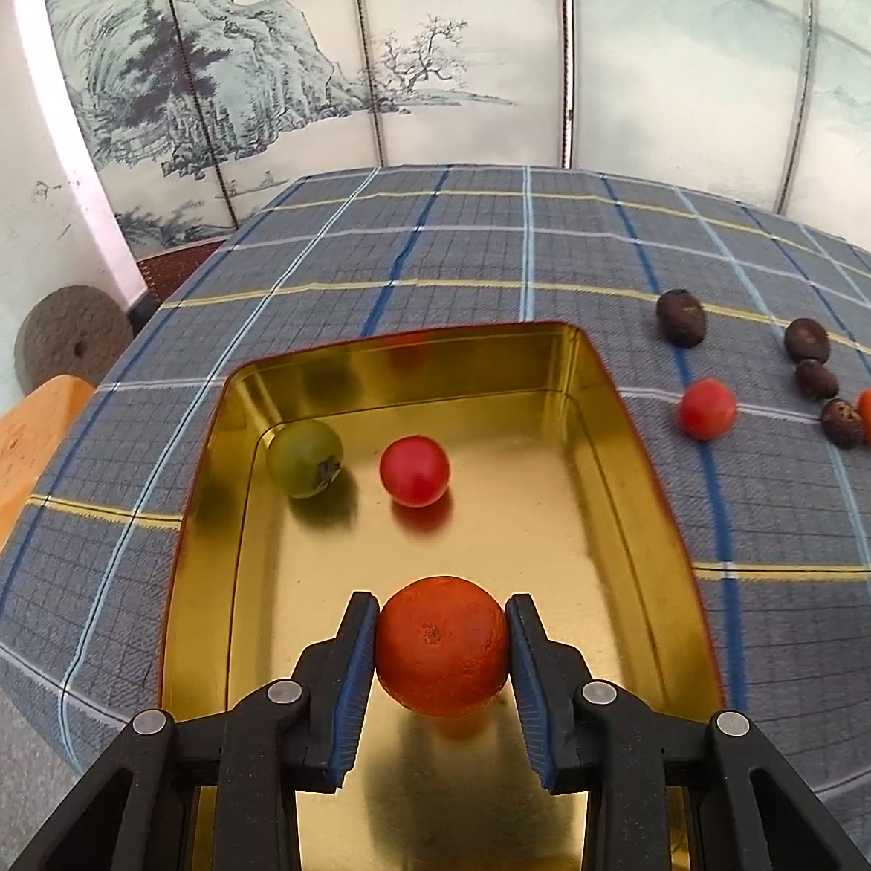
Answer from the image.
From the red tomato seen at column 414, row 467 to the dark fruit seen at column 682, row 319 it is 20.0 centimetres.
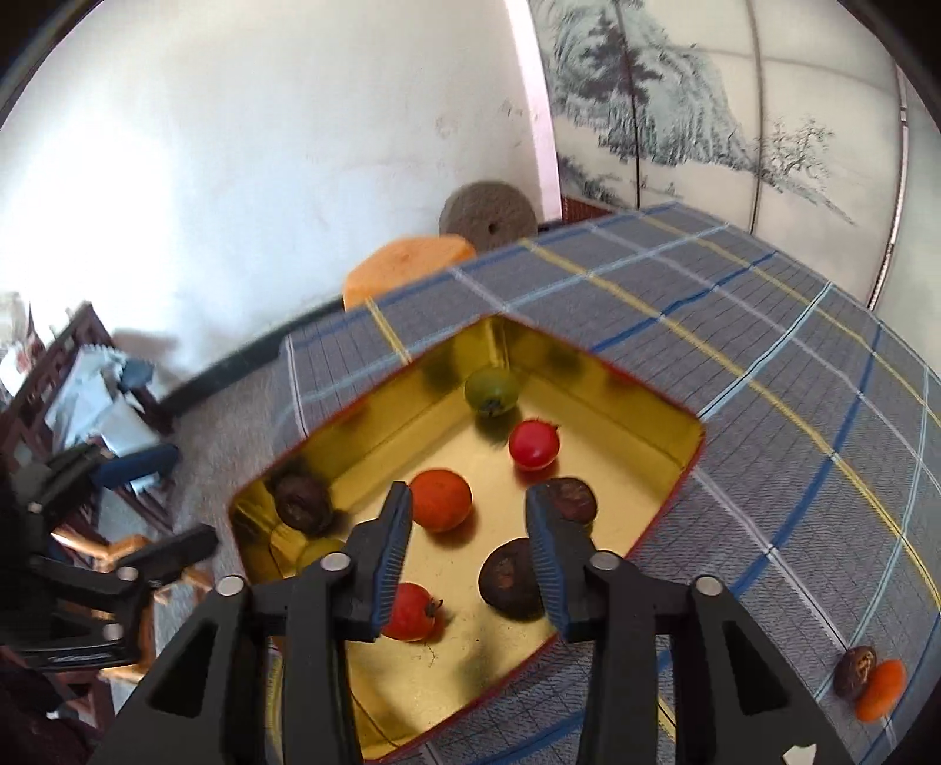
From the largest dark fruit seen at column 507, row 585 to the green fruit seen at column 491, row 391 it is 12.3 centimetres.
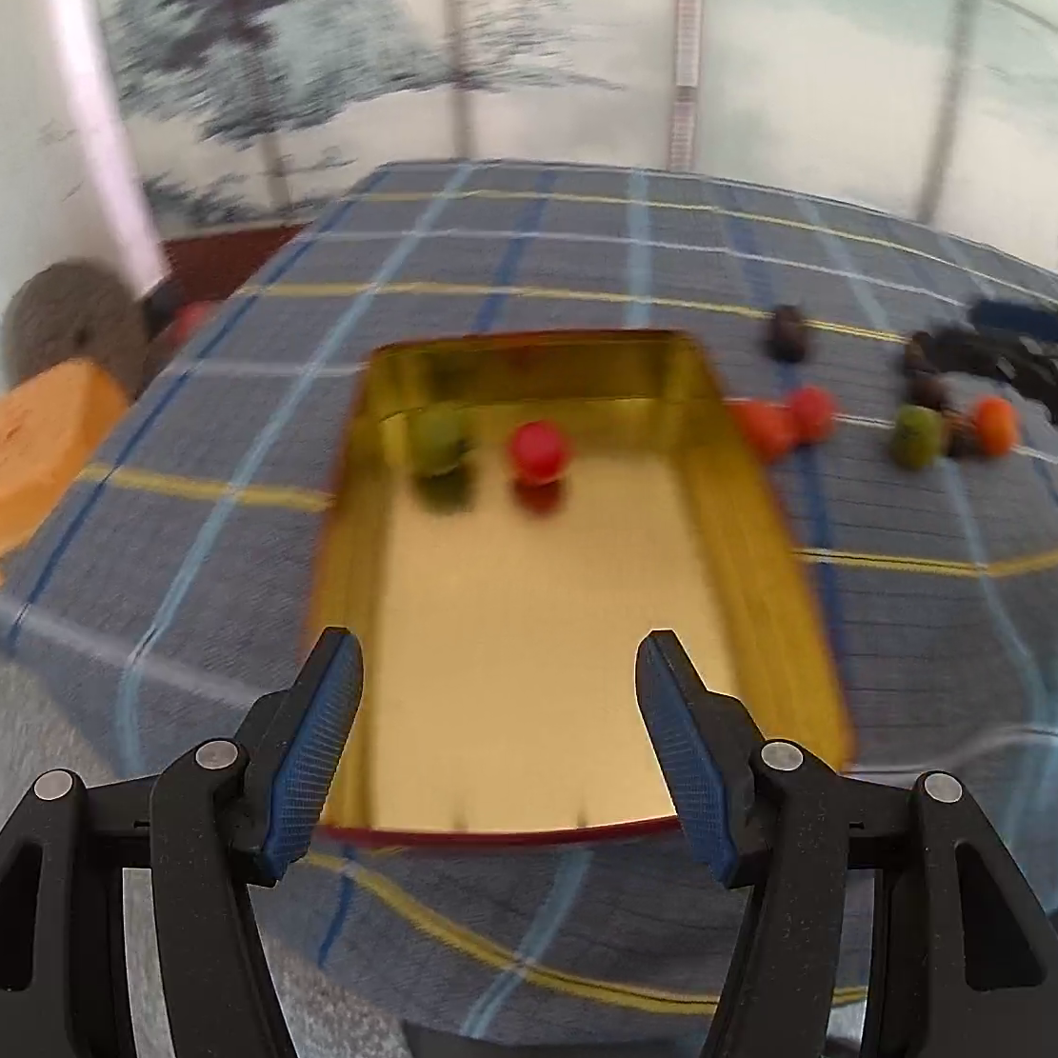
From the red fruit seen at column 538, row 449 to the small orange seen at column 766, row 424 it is 11.9 centimetres.
